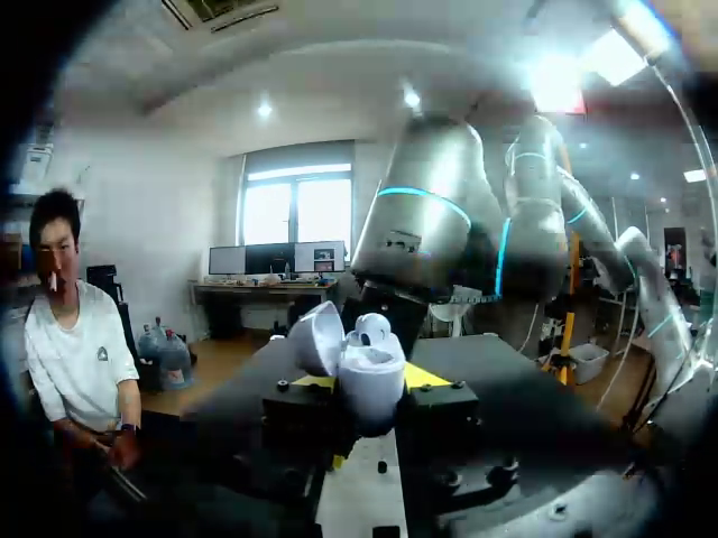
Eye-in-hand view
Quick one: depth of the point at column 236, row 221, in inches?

111

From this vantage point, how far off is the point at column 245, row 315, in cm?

288

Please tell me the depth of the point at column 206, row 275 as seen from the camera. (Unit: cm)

251

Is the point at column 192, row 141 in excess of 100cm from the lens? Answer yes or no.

Yes.

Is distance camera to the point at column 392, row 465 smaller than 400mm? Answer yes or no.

Yes.

